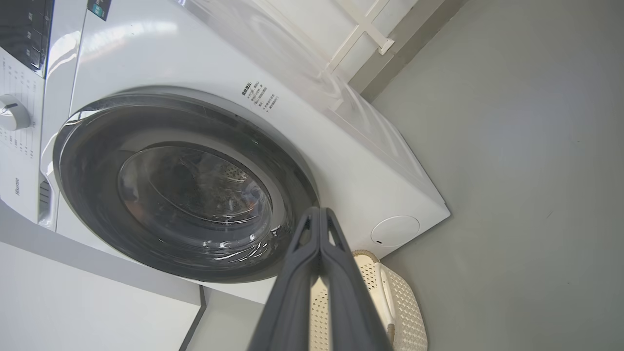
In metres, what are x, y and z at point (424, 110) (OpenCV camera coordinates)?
(0.358, -0.208, 0.750)

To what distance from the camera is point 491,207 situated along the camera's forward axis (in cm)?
45.0

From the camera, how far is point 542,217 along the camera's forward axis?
0.373 metres

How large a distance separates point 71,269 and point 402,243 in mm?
1654

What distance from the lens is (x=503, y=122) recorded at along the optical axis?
51.7cm

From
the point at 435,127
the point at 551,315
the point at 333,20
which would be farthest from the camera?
the point at 333,20

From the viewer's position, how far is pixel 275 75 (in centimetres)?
32.6

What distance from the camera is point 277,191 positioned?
39.8 cm

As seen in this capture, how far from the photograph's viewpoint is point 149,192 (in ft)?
1.582

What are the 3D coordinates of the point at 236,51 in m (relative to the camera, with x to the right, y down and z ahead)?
(-0.099, -0.161, 0.302)

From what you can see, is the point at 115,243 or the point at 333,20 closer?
the point at 115,243

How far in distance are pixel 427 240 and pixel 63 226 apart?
0.800 m

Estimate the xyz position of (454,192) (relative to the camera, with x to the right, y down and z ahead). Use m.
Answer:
(0.321, 0.038, 0.530)

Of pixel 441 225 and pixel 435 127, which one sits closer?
pixel 441 225

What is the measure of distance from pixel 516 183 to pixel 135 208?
2.465ft

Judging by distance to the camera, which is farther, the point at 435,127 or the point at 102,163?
the point at 435,127

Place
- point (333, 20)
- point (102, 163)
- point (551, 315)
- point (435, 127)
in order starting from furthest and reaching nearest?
1. point (333, 20)
2. point (435, 127)
3. point (102, 163)
4. point (551, 315)

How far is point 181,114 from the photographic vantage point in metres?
0.307

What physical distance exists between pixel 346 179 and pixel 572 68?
1.675 feet

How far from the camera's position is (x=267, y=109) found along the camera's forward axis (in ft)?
1.131

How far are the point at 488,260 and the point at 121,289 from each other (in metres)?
1.687

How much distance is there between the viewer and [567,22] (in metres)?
0.490

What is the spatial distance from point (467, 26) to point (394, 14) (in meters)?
0.359
